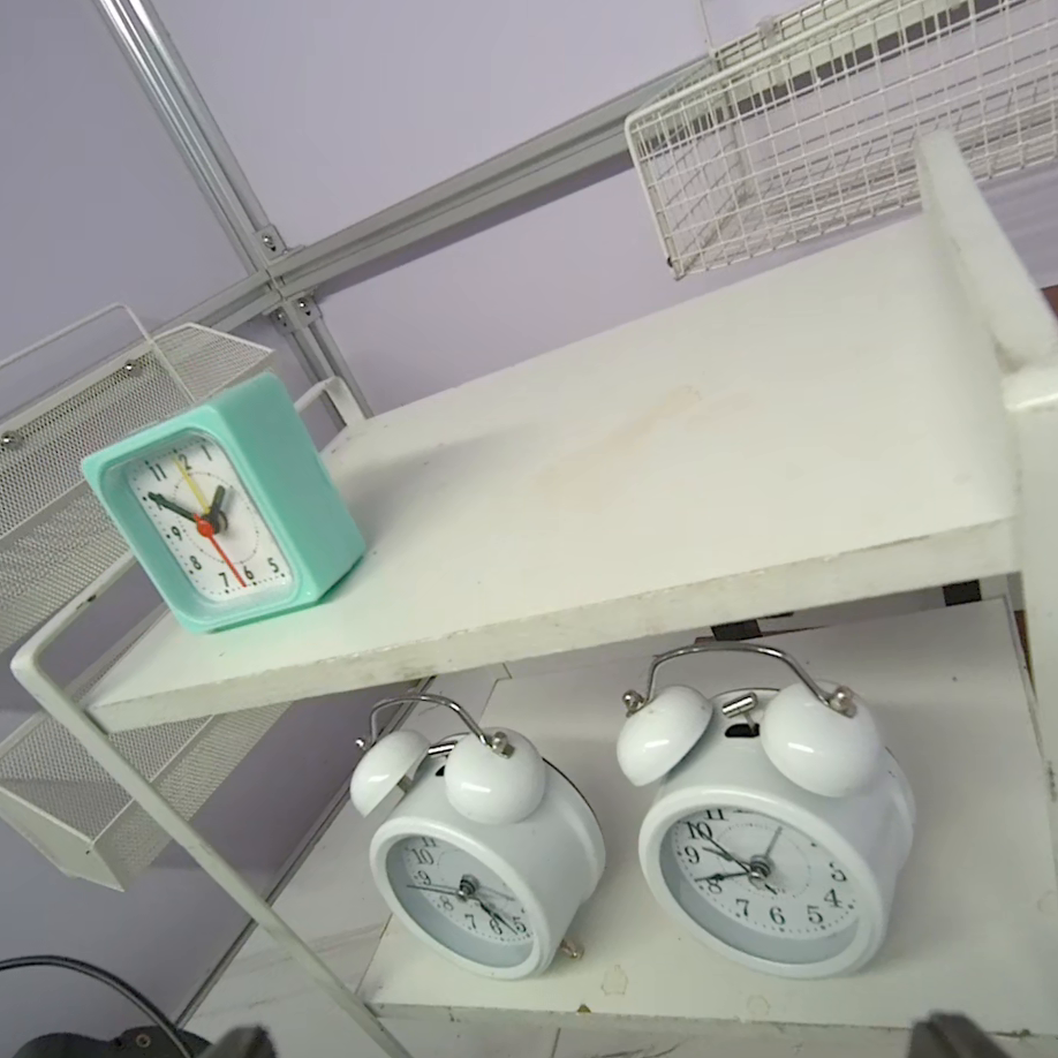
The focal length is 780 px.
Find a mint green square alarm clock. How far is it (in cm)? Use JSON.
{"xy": [221, 499], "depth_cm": 22.9}
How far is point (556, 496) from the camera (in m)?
0.231
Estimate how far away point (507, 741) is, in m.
0.274
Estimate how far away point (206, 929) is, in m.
0.716
